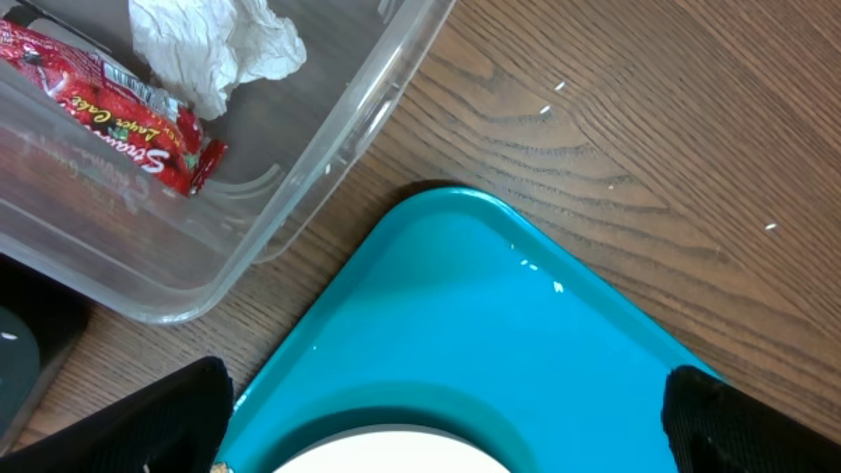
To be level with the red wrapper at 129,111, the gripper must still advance 12.1 centimetres.
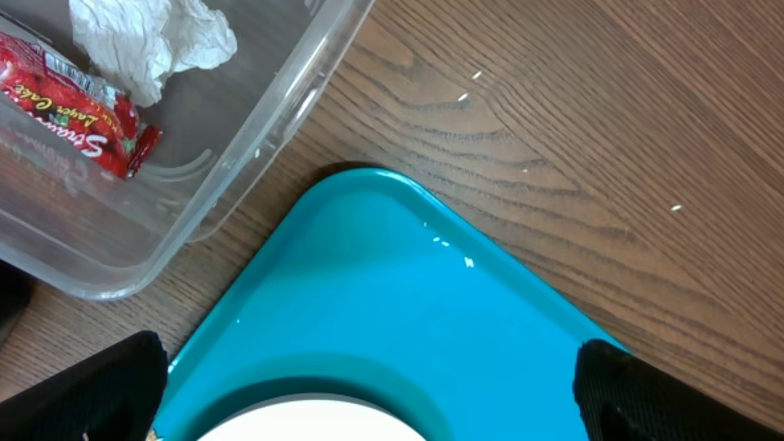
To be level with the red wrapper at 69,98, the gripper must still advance 12.1 centimetres.
